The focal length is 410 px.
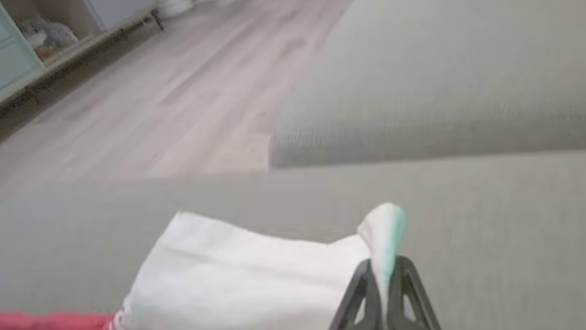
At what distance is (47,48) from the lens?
2.570 m

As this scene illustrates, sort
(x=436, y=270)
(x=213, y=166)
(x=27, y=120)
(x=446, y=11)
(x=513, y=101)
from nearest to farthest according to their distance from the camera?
(x=436, y=270), (x=513, y=101), (x=446, y=11), (x=213, y=166), (x=27, y=120)

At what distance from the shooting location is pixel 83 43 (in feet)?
8.551

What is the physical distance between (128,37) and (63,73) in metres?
0.546

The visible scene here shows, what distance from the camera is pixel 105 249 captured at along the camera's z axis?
1.264 ft

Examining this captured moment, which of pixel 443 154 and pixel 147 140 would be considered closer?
pixel 443 154

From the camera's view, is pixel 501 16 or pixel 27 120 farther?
pixel 27 120

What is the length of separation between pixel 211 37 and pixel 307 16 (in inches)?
22.75

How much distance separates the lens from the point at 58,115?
222.9 cm

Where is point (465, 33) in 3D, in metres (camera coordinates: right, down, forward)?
(0.247, -0.191, 0.590)

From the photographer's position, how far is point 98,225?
0.432m

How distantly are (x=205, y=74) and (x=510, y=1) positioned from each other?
1.596m

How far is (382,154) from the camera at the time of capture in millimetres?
512

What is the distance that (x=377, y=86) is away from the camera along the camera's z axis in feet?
1.817

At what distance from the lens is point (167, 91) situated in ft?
6.617

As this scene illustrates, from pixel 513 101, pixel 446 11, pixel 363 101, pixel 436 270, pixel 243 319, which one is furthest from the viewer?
pixel 446 11

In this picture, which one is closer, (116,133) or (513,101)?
(513,101)

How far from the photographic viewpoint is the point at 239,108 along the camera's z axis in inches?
63.87

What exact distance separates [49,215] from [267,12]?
7.953 feet

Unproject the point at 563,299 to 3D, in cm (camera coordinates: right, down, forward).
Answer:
(14.4, 7.0, 18.8)

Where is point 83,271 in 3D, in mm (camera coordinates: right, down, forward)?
(-172, 90, 367)

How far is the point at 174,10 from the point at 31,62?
4.208ft

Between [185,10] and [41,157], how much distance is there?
1.924 meters
